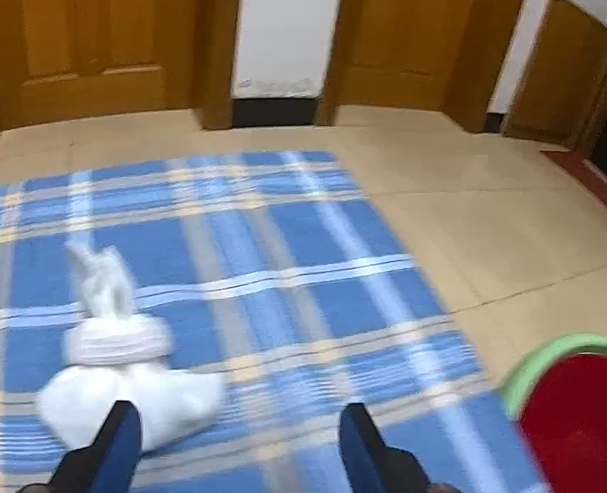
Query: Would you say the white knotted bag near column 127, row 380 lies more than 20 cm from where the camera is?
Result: no
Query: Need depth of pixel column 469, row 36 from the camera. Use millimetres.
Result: Around 1892 mm.
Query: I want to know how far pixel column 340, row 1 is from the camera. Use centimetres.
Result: Looks like 138.3 cm.
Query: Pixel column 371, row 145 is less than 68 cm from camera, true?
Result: no
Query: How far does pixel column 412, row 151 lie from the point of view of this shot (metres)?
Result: 1.721 m from the camera.
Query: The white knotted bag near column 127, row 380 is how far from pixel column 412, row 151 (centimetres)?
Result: Around 172.3 cm, point to point.
